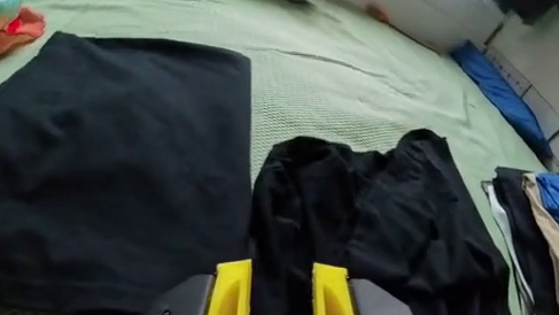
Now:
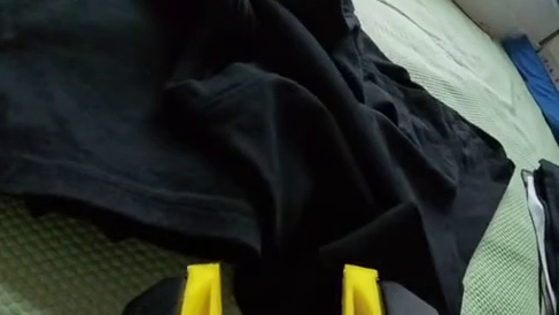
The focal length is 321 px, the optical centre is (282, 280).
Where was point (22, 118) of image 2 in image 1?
[63, 254]
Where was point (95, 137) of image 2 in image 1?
[122, 261]
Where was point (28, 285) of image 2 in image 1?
out of view
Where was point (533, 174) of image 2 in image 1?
[492, 183]
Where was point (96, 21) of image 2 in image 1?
[97, 163]
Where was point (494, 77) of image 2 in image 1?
[444, 96]
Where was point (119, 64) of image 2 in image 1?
[124, 199]
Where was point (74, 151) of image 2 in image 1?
[109, 275]
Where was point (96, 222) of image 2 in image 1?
out of view
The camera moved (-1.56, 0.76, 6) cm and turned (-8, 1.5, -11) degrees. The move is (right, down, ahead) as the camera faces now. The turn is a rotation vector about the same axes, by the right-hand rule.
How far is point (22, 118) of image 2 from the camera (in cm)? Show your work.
In image 1: (63, 254)
Lens distortion: too large to triangulate
Estimated depth ~ 11.0 cm
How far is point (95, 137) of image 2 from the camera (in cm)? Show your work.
In image 1: (122, 261)
Lens distortion: too large to triangulate
Estimated depth ~ 12.7 cm
